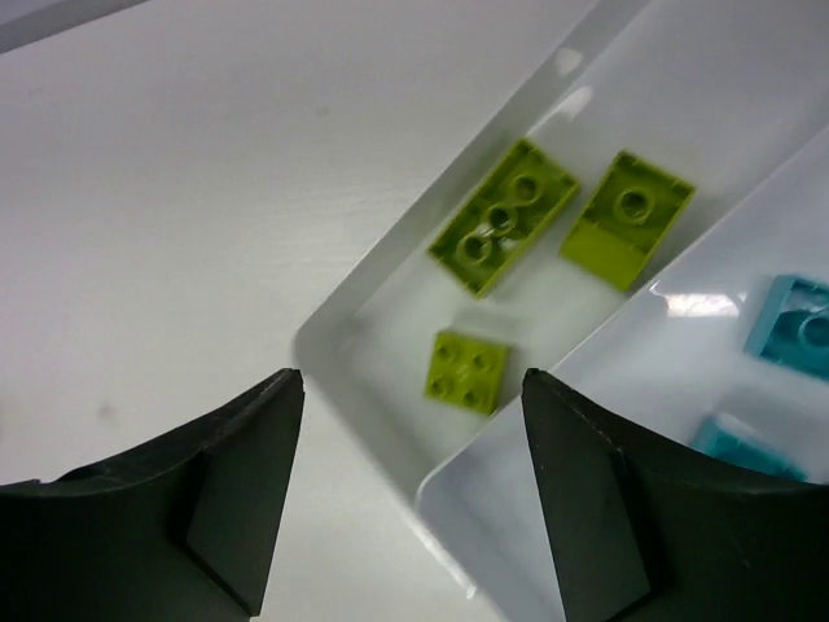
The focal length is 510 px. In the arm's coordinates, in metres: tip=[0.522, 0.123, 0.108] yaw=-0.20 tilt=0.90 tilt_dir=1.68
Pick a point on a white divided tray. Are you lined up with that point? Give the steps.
White divided tray: at (666, 363)
Going straight down, the gripper lands at: (476, 356)
Offset right in the picture ~ 0.075 m
Offset up in the picture ~ -0.002 m
Picture right, in the arm's axes = (cos(yaw), sin(yaw)) = (cos(-0.20), sin(-0.20)) = (0.980, -0.199)
Picture up, in the arm's axes = (-sin(yaw), cos(yaw)) = (0.199, 0.980)
Move = offset right * picture right + offset up * picture up = 0.075 * (0.980, -0.199) + (-0.002) * (0.199, 0.980) = (0.073, -0.017) m
Goal = tip + move = (0.522, 0.123) + (0.073, -0.017) = (0.595, 0.106) m
Length of the move = sqrt(0.073**2 + (-0.017)**2) = 0.075 m
Lined up (within 0.02 m)? 0.075 >= 0.02, so no
